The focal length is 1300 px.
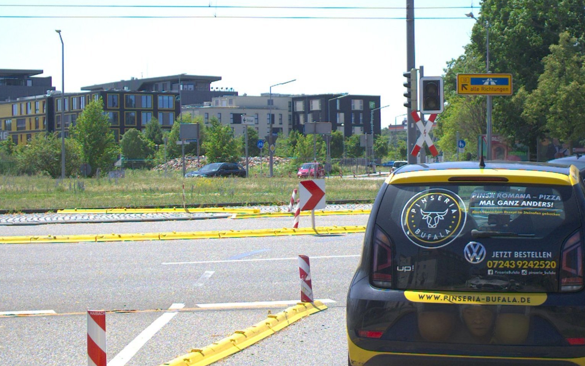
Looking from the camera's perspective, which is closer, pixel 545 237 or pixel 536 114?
pixel 545 237

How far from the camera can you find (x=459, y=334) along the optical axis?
24.6 ft

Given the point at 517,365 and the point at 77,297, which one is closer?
the point at 517,365

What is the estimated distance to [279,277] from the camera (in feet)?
51.3

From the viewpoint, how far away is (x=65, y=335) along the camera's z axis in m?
11.1

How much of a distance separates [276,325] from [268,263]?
6253 millimetres

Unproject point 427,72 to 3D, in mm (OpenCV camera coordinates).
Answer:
(3672, -2987, 35404)

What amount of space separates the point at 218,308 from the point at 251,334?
2355 mm

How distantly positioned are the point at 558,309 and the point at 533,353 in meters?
0.35

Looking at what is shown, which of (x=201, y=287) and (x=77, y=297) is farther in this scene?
(x=201, y=287)

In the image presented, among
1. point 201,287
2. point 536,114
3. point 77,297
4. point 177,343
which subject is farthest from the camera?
point 536,114

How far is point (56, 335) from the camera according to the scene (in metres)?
11.1

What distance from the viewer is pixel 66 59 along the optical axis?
8.17 metres

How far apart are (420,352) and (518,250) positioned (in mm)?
807

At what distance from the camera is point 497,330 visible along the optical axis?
24.6 ft

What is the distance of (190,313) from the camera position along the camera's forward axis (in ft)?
41.1

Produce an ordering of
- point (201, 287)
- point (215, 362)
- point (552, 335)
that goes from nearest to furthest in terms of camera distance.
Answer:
point (552, 335)
point (215, 362)
point (201, 287)

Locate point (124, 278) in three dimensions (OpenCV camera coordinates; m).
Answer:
(-2.00, 1.13, 15.61)

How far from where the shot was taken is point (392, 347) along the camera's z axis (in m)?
7.55

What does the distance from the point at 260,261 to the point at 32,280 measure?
3494mm

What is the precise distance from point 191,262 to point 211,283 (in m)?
2.44

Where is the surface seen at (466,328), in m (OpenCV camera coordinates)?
(0.99, 0.83, 7.43)

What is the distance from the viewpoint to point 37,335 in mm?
11082
